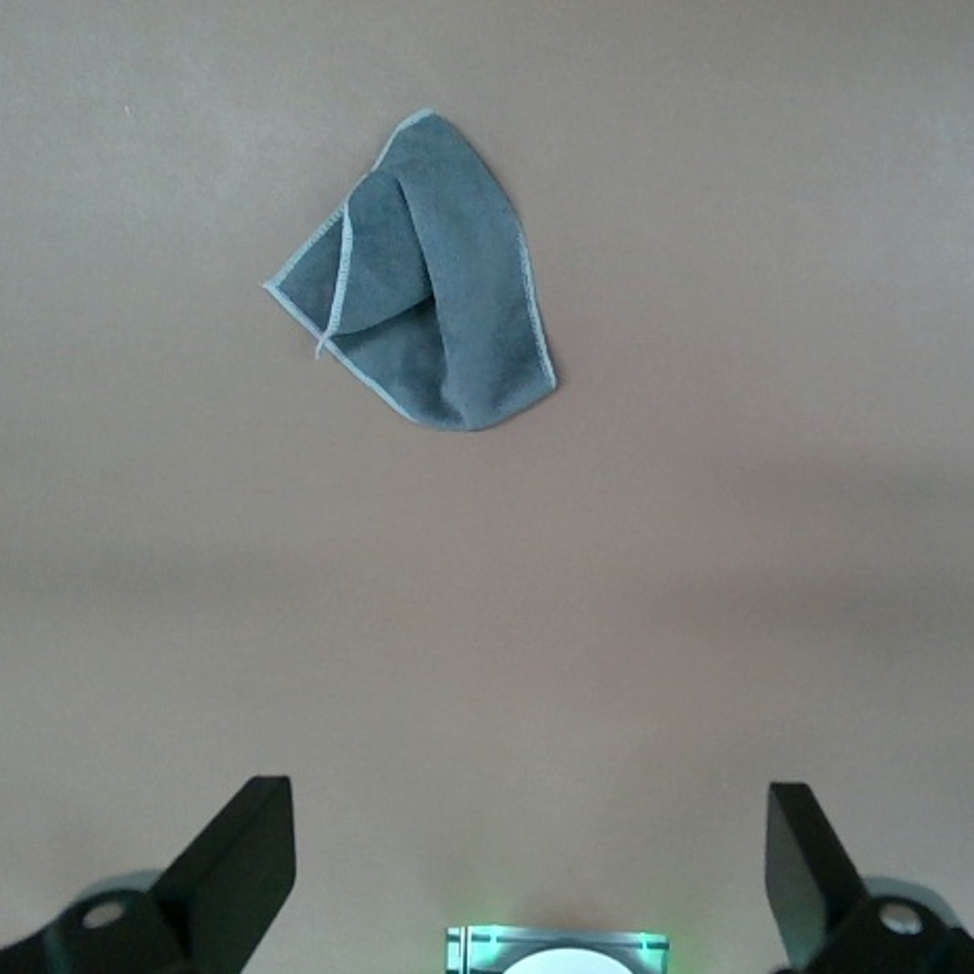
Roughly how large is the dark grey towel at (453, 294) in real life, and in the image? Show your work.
Physical size ≈ 17.6 cm
Opposite edges: (345, 203), (555, 380)
Size in the image = √((555 - 345)² + (380 - 203)²) = 275 px
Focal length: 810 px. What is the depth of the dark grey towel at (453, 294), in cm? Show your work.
Distance from the camera = focal length × physical size / size in the image = 810 × 17.6 / 275 = 51.8 cm
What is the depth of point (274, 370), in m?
0.57
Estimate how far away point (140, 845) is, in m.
0.68
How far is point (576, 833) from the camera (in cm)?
67.7
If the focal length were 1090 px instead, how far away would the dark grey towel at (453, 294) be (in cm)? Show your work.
Distance from the camera = focal length × physical size / size in the image = 1090 × 17.6 / 275 = 69.8 cm
